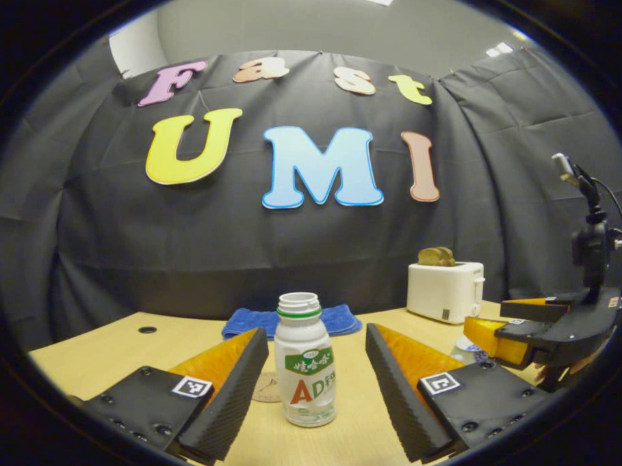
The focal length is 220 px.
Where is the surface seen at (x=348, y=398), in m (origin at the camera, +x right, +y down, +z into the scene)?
(0.057, 0.284, 0.236)

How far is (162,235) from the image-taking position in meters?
0.602

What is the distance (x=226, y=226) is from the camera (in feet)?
2.035

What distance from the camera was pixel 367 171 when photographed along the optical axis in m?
0.689

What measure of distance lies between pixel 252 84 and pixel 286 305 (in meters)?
0.951

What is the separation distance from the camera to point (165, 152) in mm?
621

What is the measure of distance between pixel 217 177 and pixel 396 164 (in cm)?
62.1

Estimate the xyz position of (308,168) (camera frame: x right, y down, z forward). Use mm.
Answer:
(-9, -232, 663)

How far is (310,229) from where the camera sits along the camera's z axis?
64.7cm

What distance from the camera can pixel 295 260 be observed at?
633 mm

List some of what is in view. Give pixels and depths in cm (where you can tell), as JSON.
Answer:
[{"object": "water bottle", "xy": [302, 367]}, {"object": "round coaster", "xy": [266, 388], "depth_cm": 26.8}, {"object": "wooden table", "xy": [98, 357]}]

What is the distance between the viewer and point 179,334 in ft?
1.506

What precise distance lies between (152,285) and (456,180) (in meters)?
1.259

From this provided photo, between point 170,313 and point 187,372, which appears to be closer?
point 187,372

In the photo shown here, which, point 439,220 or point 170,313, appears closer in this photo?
point 170,313

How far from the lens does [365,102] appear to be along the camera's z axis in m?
0.737

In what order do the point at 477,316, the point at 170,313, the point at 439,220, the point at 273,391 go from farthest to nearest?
1. the point at 439,220
2. the point at 170,313
3. the point at 477,316
4. the point at 273,391

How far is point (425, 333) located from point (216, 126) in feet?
3.187
